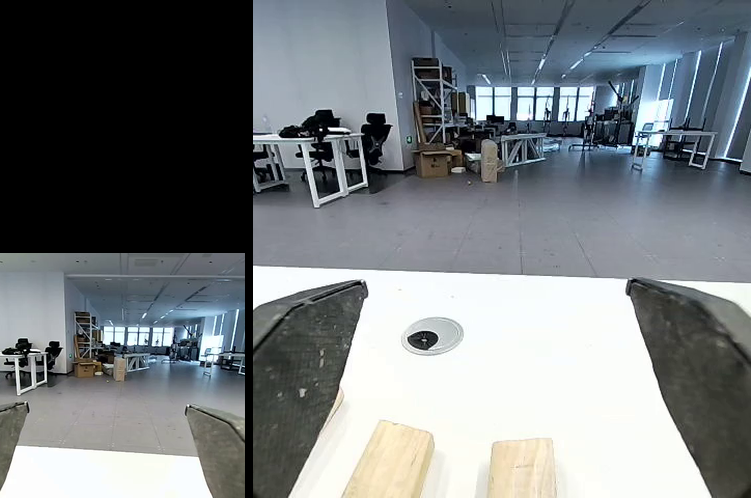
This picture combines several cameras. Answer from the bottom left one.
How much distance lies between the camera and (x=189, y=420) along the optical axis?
94mm

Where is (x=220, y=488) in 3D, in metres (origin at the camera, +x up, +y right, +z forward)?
(-0.039, 0.034, 0.067)

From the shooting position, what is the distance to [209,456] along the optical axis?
0.250ft

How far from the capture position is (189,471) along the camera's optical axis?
0.36 meters

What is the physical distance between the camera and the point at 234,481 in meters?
0.06

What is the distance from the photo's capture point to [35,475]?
0.32 metres

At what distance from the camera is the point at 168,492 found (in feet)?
1.01

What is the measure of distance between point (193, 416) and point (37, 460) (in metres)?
0.37

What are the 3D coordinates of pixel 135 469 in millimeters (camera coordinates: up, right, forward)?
(-175, 24, 355)

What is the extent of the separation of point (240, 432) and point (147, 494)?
0.29 m

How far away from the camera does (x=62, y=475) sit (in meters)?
0.33

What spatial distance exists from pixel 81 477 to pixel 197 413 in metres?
0.31

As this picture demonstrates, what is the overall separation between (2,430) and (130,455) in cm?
36.4

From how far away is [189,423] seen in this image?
0.308 feet

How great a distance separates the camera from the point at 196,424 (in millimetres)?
88

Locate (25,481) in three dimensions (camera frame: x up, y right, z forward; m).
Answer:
(-0.175, -0.161, 0.309)

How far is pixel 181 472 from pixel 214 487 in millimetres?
329
